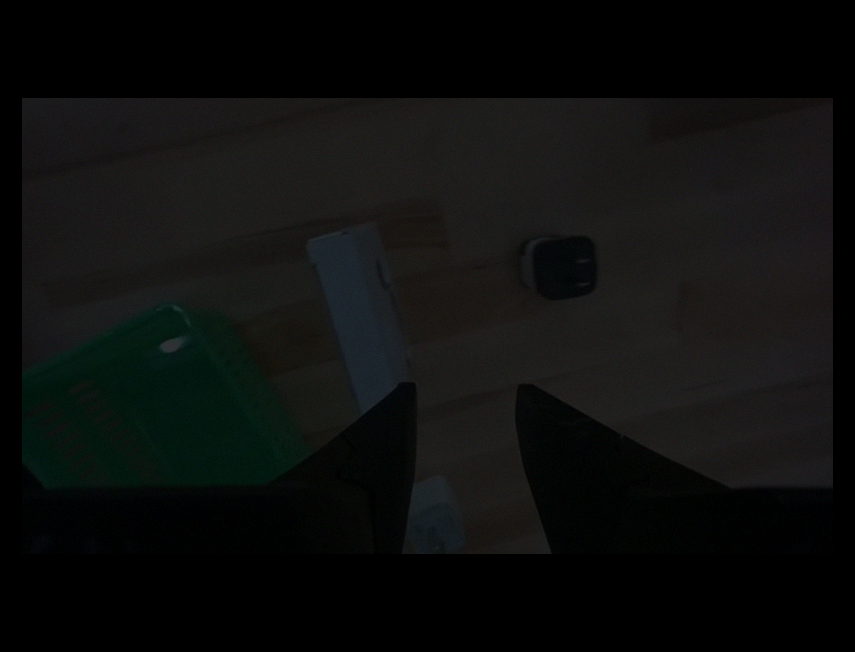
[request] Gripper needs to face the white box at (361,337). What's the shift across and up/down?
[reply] left 3 centimeters and up 0 centimeters
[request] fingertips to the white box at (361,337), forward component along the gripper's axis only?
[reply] roughly 4 centimeters
